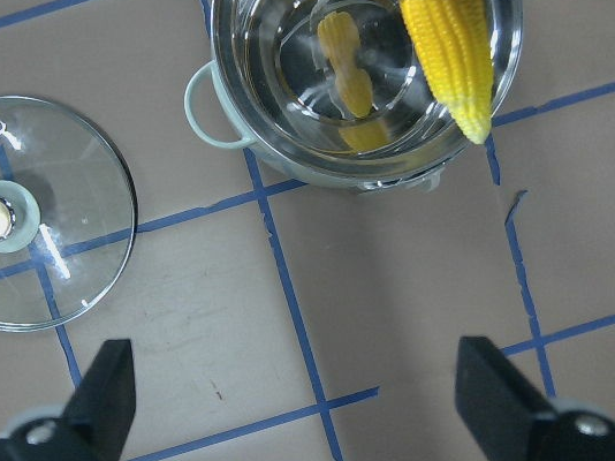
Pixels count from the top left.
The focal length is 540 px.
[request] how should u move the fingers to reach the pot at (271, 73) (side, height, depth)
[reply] 0.6 cm to the left, 10.1 cm up and 36.8 cm forward
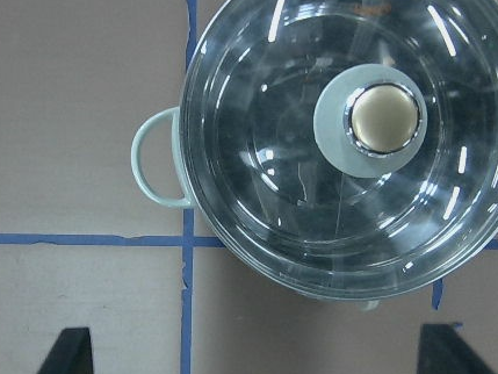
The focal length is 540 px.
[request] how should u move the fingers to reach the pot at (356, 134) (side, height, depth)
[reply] 6.4 cm to the right, 5.0 cm up and 15.9 cm forward
